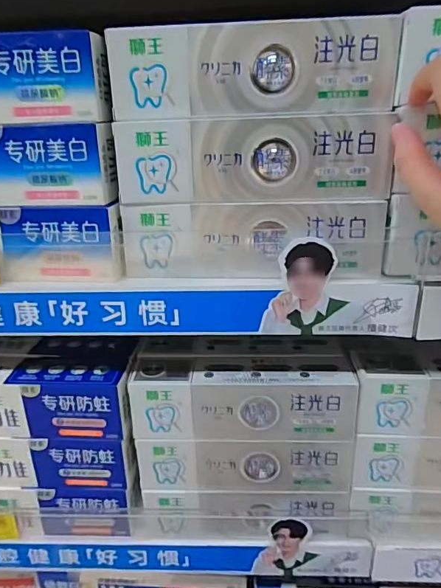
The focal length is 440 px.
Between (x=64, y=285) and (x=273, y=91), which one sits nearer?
(x=273, y=91)

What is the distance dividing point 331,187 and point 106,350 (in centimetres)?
25.2

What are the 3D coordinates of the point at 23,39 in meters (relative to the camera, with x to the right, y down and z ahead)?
(-0.126, -0.164, 0.272)

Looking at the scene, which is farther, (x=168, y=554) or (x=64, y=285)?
(x=168, y=554)

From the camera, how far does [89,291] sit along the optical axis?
12.74 inches

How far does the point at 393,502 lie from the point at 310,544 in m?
0.085

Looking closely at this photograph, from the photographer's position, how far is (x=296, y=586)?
0.464 meters

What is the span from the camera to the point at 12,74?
0.912 ft

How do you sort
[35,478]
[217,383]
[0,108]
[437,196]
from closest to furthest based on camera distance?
1. [437,196]
2. [0,108]
3. [217,383]
4. [35,478]

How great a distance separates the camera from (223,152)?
29.3 cm

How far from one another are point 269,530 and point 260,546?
2.3 cm

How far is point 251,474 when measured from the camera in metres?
0.393

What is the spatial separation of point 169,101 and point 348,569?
434 mm

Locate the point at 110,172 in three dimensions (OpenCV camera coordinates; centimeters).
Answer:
(-7.9, -8.8, 31.0)

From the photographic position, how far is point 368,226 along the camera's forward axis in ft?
0.998

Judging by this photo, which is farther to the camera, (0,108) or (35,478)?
(35,478)

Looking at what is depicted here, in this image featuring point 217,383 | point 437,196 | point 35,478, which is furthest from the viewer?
point 35,478

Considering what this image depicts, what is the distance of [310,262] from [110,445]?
0.773 feet

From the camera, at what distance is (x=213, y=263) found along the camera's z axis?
32.1cm

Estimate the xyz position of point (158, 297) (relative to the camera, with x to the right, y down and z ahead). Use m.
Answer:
(-0.046, 0.002, 0.320)

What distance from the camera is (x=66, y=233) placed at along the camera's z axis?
314mm

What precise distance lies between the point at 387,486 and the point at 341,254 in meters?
0.222

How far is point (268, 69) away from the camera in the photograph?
28.0cm
